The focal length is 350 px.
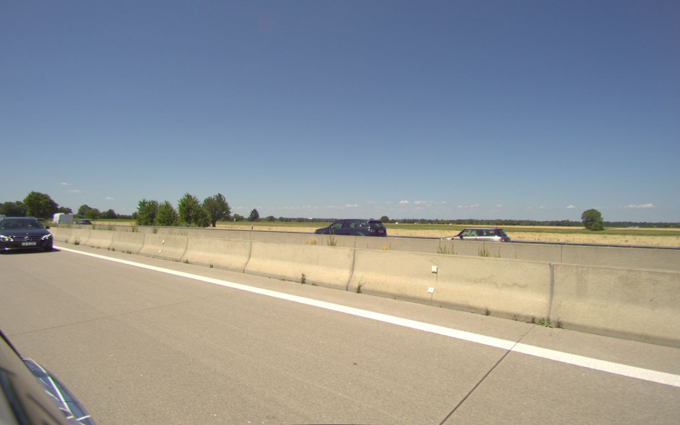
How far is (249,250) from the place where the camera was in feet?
31.1

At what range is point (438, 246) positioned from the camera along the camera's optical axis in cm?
841

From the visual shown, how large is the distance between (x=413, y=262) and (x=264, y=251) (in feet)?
13.7

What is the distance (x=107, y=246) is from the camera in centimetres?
1624

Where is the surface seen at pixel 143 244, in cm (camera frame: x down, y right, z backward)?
(127, -752, -1388)

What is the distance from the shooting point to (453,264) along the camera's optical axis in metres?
5.88

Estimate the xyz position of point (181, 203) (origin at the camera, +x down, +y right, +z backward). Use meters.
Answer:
(-1.26, -25.53, -58.68)

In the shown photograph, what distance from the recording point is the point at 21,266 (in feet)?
35.6

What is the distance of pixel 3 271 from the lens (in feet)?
32.6

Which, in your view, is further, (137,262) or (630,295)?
(137,262)

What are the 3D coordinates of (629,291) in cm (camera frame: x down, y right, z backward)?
(97, 366, -438)

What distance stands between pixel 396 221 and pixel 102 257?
41.4 ft

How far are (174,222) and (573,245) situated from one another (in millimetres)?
61232

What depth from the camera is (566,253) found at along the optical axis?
6742 mm

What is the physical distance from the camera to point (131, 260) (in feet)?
40.0

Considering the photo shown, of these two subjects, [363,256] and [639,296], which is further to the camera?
[363,256]

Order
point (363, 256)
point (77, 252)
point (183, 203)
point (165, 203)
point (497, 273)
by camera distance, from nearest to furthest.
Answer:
point (497, 273), point (363, 256), point (77, 252), point (183, 203), point (165, 203)

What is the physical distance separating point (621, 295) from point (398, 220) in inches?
512

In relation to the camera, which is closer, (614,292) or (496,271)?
(614,292)

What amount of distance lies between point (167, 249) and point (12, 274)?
4.08m

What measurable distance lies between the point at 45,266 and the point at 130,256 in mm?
3190

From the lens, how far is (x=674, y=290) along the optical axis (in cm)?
411

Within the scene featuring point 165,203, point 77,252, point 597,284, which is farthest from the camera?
point 165,203
